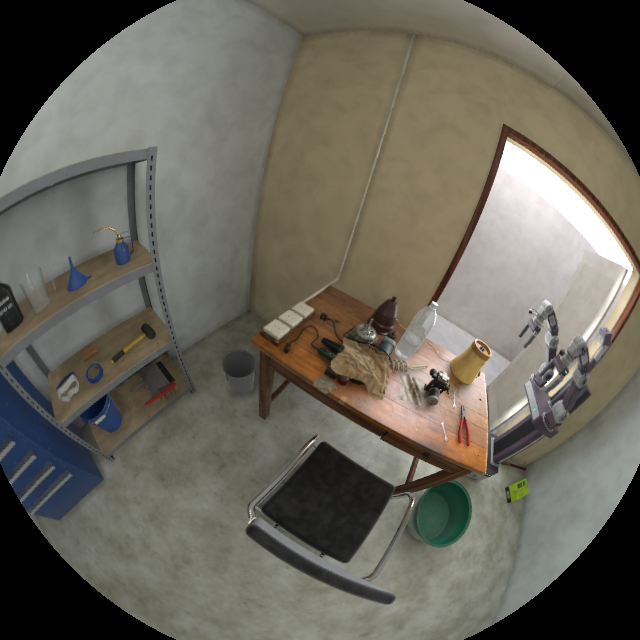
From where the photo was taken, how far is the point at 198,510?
2.327ft

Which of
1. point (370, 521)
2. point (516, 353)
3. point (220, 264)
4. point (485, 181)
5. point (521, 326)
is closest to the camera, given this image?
point (370, 521)

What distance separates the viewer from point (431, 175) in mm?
841

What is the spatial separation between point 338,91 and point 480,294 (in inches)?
125.24

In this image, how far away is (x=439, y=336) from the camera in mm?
2651

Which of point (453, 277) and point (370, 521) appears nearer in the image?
point (370, 521)

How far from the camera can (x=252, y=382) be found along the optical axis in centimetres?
140.2

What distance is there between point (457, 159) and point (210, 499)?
91.62 inches

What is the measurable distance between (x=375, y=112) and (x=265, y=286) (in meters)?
1.639

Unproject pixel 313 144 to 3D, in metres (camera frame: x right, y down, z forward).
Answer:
(-0.043, -1.150, 1.050)

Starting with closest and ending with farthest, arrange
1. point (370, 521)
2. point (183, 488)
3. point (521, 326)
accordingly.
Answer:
point (370, 521), point (183, 488), point (521, 326)

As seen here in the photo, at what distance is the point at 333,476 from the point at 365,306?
3.145 ft

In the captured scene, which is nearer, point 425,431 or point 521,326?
point 425,431

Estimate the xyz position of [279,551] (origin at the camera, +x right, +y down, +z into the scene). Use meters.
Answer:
(-0.086, 0.489, 0.245)

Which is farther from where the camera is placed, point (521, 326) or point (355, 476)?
point (521, 326)

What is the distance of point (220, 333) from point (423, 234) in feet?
5.906

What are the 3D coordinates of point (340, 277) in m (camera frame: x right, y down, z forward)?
(0.142, -0.295, 1.444)

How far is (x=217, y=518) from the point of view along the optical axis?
2.340 ft

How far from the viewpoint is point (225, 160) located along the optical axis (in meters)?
0.993

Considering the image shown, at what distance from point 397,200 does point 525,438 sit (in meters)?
1.868

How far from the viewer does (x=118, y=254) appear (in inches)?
22.12

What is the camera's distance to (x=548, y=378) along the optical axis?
2.595 feet

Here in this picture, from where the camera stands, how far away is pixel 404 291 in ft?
4.105
